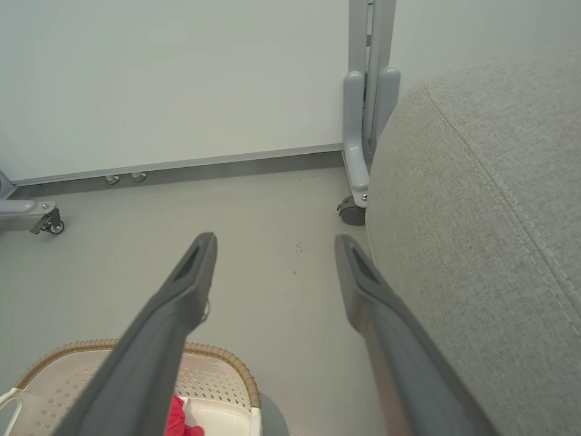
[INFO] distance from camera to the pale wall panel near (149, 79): 59.4 centimetres
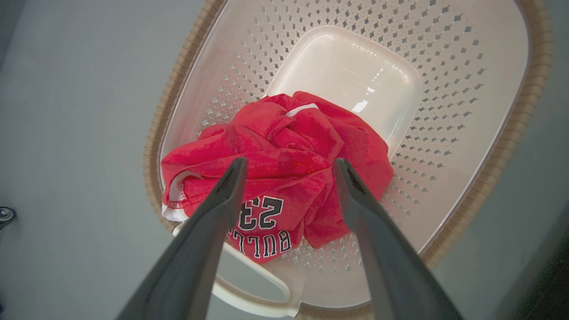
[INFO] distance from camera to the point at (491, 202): 29.6 centimetres
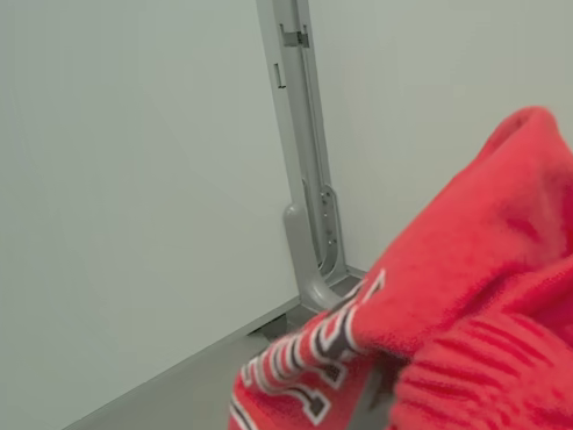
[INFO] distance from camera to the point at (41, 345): 78.6 centimetres
